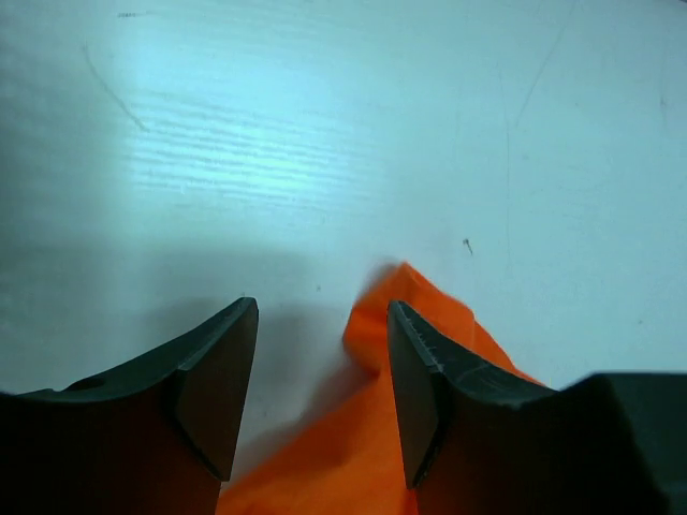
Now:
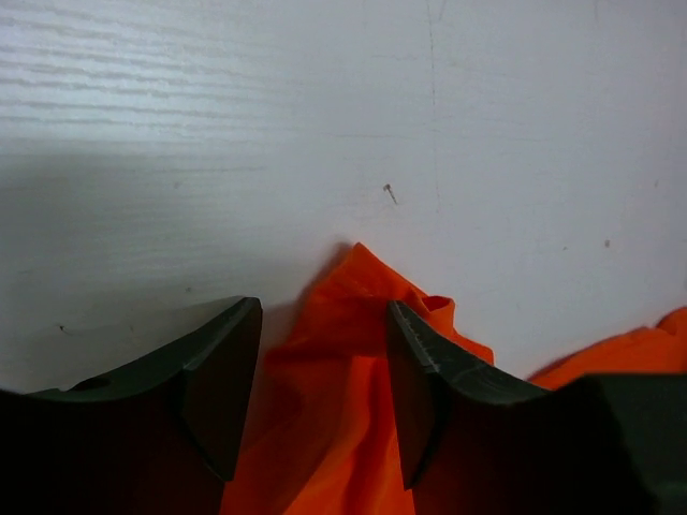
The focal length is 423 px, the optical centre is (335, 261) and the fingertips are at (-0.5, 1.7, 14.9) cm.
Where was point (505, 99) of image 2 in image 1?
[572, 186]
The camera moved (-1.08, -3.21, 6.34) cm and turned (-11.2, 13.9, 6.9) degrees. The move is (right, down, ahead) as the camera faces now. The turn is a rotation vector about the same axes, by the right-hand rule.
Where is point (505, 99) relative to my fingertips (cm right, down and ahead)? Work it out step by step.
Same point in image 1: (572, 186)
Lens distortion: small
With the camera's turn undone = (572, 186) rotated by (11.2, -13.9, -6.9) degrees = (446, 87)
Shift in x = 446 − 505 = -59 px
Pixels from centre = 446 − 335 = 111 px
Depth = (focal length × move right − pixels from centre × move ahead) / shift = (423 × (-1.08) − 111 × 6.34) / (-59) = (-456.84 − 703.74) / (-59) = -1160.58 / (-59) = 19.7 cm
Right of the camera = (x − centre x) × depth / focal length = (505 − 335) × 19.7 / 423 = 7.9 cm
Down from the camera = (y − centre y) × depth / focal length = (99 − 261) × 19.7 / 423 = -7.5 cm
Offset = (right, down, depth) − fingertips = (7.9, -7.5, 19.7) − (-0.5, 1.7, 14.9) = (8.4, -9.2, 4.8) cm
If I closed now, would that point be between the fingertips? no
